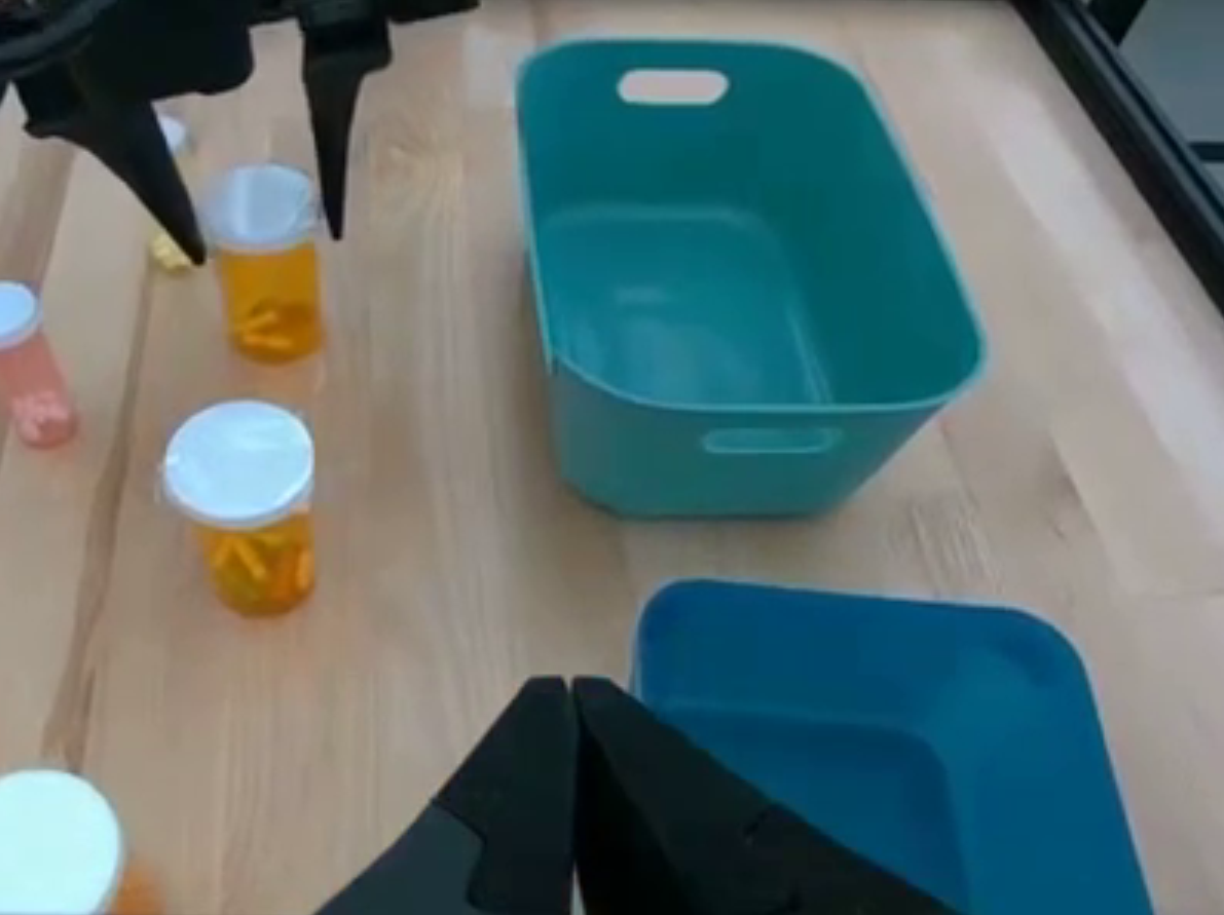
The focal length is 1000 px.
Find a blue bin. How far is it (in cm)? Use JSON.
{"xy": [898, 710], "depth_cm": 32.6}
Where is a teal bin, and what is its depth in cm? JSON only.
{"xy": [753, 306], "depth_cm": 44.0}
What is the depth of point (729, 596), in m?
0.286
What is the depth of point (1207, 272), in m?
0.464
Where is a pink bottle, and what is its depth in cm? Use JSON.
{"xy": [1, 318], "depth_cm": 33.2}
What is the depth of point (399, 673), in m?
0.336
